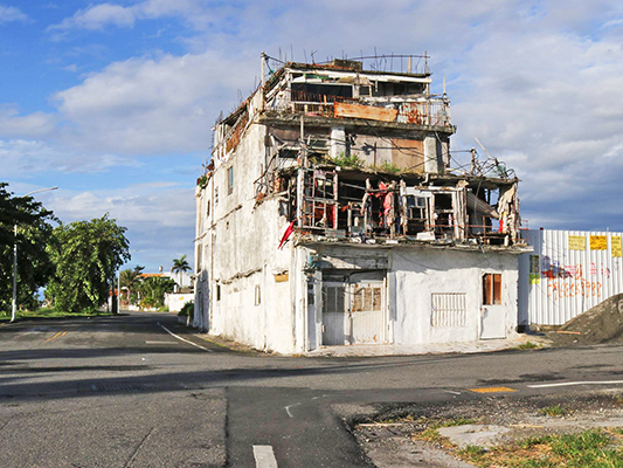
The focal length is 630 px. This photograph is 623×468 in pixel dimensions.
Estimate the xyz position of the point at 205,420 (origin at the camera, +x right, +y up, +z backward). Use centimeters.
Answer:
(-139, -243, -822)

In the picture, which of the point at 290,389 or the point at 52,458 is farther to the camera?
the point at 290,389

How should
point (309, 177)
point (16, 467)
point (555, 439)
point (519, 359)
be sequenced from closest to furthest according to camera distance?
point (16, 467) < point (555, 439) < point (519, 359) < point (309, 177)

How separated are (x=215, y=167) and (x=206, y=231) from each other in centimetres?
466

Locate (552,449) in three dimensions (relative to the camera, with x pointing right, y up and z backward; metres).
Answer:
(2.55, -2.29, -6.77)

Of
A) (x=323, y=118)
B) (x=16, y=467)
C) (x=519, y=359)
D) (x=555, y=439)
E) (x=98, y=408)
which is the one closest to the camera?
(x=16, y=467)

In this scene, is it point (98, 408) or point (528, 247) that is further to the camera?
point (528, 247)

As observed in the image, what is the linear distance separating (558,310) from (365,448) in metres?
22.0

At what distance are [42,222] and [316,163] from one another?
75.6 feet

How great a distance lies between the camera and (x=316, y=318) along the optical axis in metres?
22.0

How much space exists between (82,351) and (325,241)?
28.4 feet

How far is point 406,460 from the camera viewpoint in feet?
22.5

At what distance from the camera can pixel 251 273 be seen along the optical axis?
27.9m

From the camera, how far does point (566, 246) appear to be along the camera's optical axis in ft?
89.2

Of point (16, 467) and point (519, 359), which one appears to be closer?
point (16, 467)

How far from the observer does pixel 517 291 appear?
26.0 metres

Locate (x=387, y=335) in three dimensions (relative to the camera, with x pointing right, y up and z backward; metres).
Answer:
(2.78, -3.70, -23.21)

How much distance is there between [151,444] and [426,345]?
58.0ft

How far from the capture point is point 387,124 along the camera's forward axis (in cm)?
3015

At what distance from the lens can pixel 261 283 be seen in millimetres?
26199

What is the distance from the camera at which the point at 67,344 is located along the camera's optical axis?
23.2 metres

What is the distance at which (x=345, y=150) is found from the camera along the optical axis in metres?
29.6

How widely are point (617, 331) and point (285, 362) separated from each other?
13.6m
